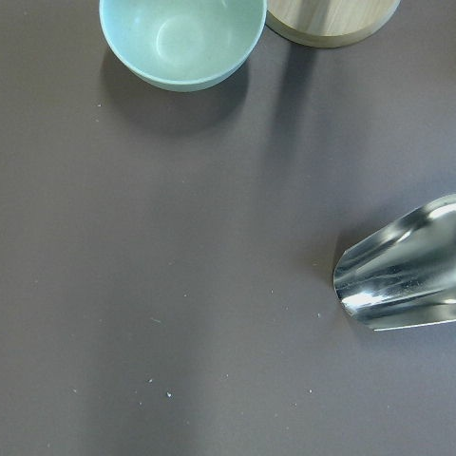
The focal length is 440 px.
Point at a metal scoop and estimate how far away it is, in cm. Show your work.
Location: (434, 268)
Opposite edges: (416, 209), (432, 323)
Apparent size = √((432 − 416)² + (323 − 209)²) = 115 px
Actual size ≈ 9.3 cm
Depth = focal length × actual size ÷ apparent size = 440 × 9.3 ÷ 115 = 35.6 cm
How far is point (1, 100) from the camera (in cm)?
40.5
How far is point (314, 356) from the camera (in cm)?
37.1
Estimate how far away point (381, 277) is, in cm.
35.9
